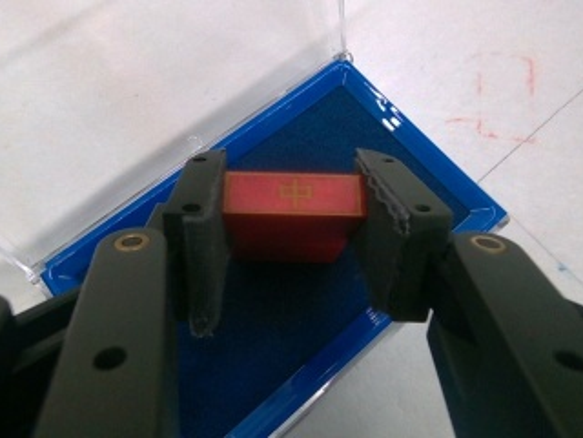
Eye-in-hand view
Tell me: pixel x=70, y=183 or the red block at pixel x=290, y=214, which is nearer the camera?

red block at pixel x=290, y=214

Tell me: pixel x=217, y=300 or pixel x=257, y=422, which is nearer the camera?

pixel x=217, y=300

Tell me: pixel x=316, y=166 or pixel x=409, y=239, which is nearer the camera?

pixel x=409, y=239

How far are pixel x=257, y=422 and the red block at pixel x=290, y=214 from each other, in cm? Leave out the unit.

6.1

